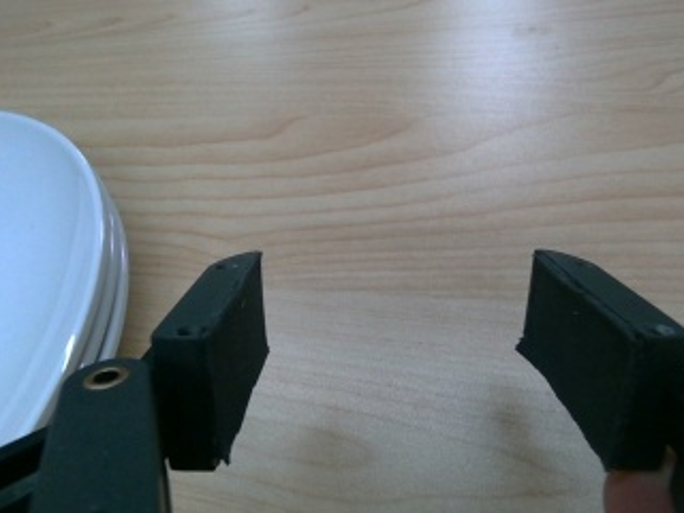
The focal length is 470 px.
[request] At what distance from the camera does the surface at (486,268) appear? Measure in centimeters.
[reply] Its depth is about 14.6 centimeters.
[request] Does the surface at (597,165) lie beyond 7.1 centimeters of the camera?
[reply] Yes.
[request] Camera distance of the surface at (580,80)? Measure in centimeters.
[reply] Estimated at 19.0 centimeters.
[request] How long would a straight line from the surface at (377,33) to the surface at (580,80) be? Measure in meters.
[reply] Roughly 0.099 meters in a straight line.
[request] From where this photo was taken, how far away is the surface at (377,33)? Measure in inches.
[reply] About 9.0 inches.
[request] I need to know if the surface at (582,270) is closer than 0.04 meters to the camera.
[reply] No.
